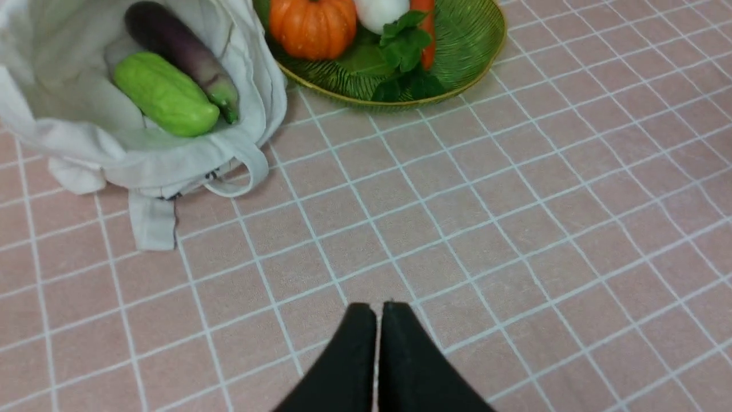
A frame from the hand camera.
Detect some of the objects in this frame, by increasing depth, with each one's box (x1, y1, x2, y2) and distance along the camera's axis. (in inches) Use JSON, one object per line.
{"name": "green pepper", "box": [114, 52, 220, 137], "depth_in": 15.5}
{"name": "white fabric bag", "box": [0, 0, 287, 250], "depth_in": 16.4}
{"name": "purple eggplant", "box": [124, 1, 239, 124], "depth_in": 17.7}
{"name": "green leafy herb", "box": [381, 41, 421, 73], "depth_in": 18.0}
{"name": "green leafy herb", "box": [380, 10, 427, 46], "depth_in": 18.1}
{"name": "green leafy herb", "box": [405, 29, 432, 52], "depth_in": 18.1}
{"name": "orange pumpkin", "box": [269, 0, 357, 61], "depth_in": 18.2}
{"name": "green leafy herb", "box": [336, 43, 394, 76], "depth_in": 20.1}
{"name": "green woven tray", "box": [253, 0, 507, 112], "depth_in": 21.0}

